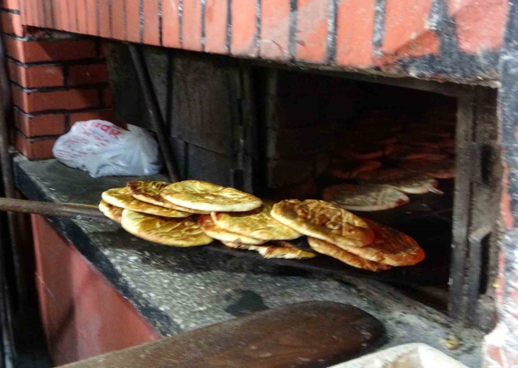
The estimated depth of the baked flatbread located at (323, 221) from the camera is 1.76 m.
The image puts the long metal rod located at (154, 112) at a depth of 2.32 m.
Weighing the stack of bread against point (280, 39) for camera distance, the nearer is point (280, 39).
In the depth comparison of point (426, 143) and point (199, 40), the closer one is point (199, 40).
From the camera's viewpoint, the closer of point (507, 147) and the white plastic bag is point (507, 147).
